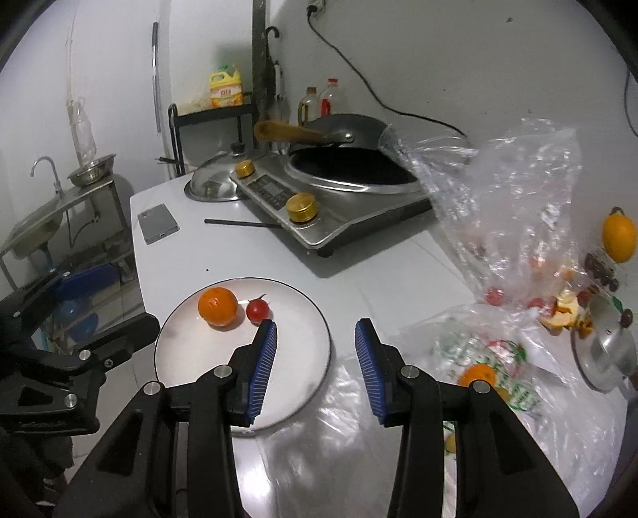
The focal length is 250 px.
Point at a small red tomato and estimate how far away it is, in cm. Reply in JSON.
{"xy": [258, 310], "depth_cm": 25.1}
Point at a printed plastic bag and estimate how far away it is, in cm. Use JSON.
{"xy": [499, 359], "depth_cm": 19.7}
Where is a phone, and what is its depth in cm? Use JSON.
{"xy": [158, 223], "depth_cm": 43.9}
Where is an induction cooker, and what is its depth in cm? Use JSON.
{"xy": [339, 199], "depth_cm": 34.6}
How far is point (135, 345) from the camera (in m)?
0.100
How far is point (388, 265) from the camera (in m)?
0.357
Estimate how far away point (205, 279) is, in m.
0.327
